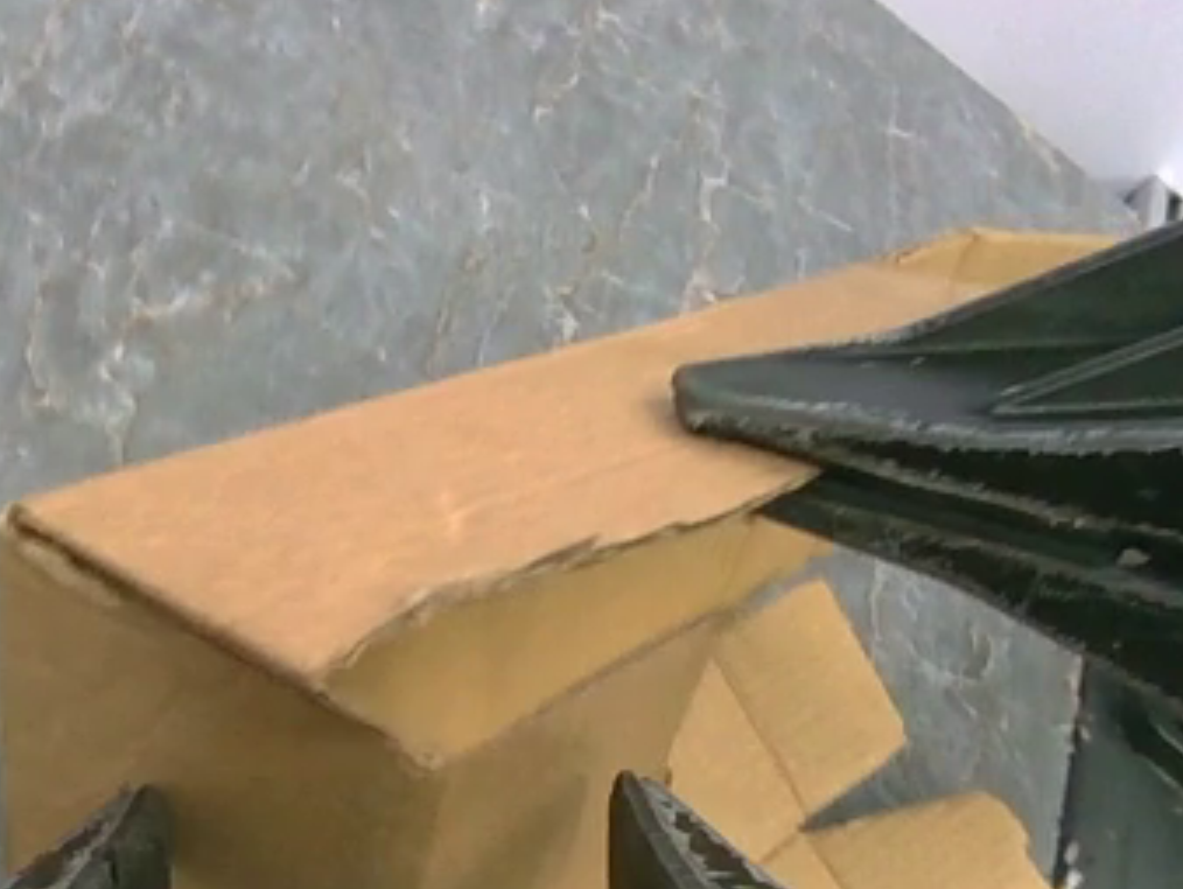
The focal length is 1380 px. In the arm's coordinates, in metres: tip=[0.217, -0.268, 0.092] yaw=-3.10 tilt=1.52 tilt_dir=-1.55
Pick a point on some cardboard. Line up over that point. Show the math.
Cardboard: pixel (379, 631)
Spot straight below the gripper: (385, 823)
Error right in the image ≈ -0.015 m
Error up in the image ≈ -0.001 m
Image right, in the arm's axes = (cos(yaw), sin(yaw)) = (cos(-3.10), sin(-3.10)) = (-0.999, -0.042)
Image up, in the arm's axes = (-sin(yaw), cos(yaw)) = (0.042, -0.999)
Move = error right × image right + error up × image up = -0.015 × (-0.999, -0.042) + (-0.001) × (0.042, -0.999) = (0.015, 0.002) m
Goal = tip + move = (0.217, -0.268) + (0.015, 0.002) = (0.232, -0.266) m
Distance to move = √(0.015² + 0.002²) = 0.015 m
Lined up already (within 0.02 m)? 0.015 < 0.02, so yes
